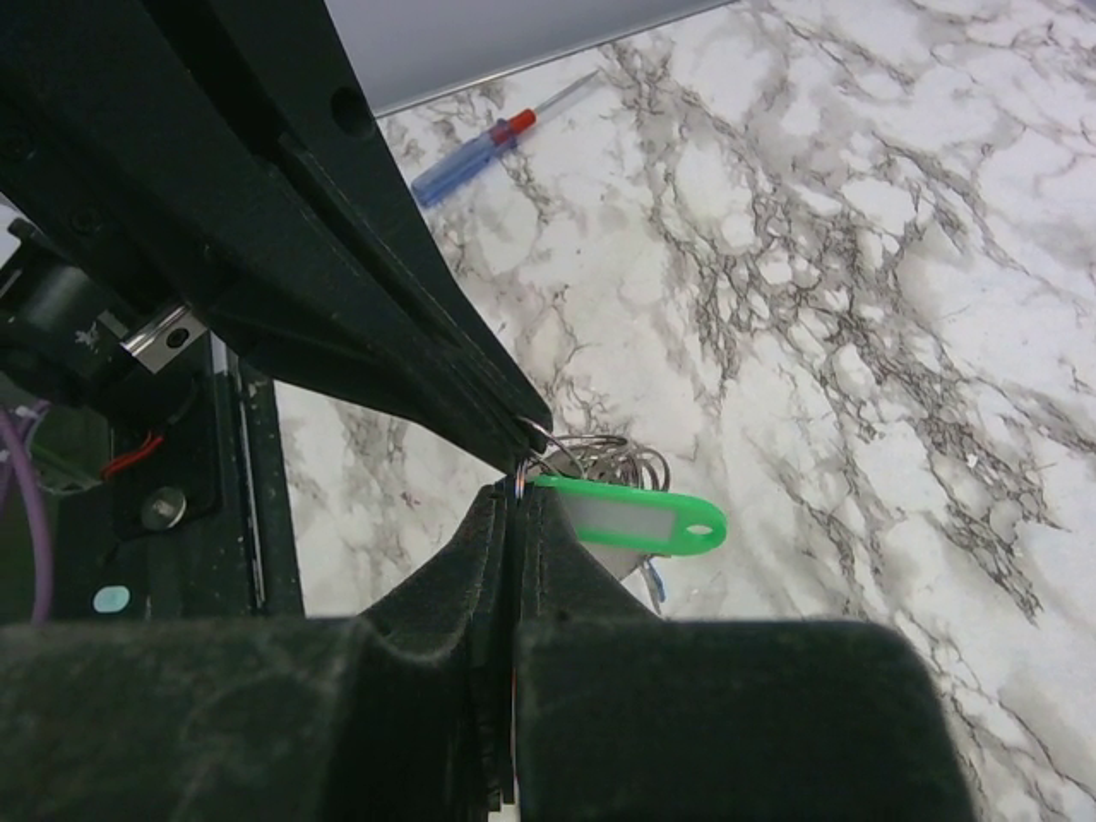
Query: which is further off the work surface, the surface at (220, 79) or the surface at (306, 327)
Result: the surface at (220, 79)
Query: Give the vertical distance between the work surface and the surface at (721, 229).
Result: ~0.0 centimeters
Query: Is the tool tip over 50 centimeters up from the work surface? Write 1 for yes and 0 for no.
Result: 0
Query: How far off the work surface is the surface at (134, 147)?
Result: ~31.7 centimeters
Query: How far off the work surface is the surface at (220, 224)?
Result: ~30.2 centimeters
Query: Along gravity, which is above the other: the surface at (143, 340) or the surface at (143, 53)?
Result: the surface at (143, 53)
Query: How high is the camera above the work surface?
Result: ~38.2 centimeters
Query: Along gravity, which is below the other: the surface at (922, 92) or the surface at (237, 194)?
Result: the surface at (922, 92)
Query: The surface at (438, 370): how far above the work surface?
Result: ~26.5 centimeters
